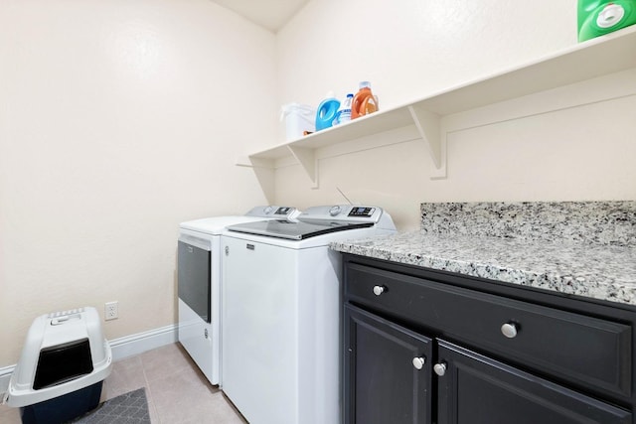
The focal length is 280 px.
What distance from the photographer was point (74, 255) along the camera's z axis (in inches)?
67.7

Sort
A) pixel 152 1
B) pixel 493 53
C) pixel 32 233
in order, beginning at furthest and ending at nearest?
pixel 152 1 → pixel 32 233 → pixel 493 53

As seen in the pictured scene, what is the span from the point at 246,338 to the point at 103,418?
0.83 m

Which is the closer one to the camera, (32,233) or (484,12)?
(484,12)

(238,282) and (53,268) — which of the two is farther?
(53,268)

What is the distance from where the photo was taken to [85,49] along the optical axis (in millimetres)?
1741

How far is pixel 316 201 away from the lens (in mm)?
2152

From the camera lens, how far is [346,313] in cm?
109

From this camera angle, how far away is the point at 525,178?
1.15 metres

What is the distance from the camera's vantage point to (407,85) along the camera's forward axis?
156 cm

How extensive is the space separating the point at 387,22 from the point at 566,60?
42.0 inches

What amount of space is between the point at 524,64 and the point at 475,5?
1.96 ft

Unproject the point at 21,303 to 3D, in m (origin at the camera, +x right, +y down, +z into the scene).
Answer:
(-1.66, 0.51, 1.58)

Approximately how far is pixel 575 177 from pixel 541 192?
112 mm

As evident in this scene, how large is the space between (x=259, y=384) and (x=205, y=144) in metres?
1.73

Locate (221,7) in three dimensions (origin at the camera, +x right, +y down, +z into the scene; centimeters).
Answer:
(-79, -166, 229)

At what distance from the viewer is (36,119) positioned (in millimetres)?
1604

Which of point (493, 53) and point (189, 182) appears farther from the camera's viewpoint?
point (189, 182)

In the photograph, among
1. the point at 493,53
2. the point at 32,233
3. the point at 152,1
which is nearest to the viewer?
the point at 493,53

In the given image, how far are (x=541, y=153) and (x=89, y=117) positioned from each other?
2417mm

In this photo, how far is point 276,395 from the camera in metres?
1.11

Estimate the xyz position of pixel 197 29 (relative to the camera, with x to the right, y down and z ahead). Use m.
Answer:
(-0.93, -1.41, 2.17)

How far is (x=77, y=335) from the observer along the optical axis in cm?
139
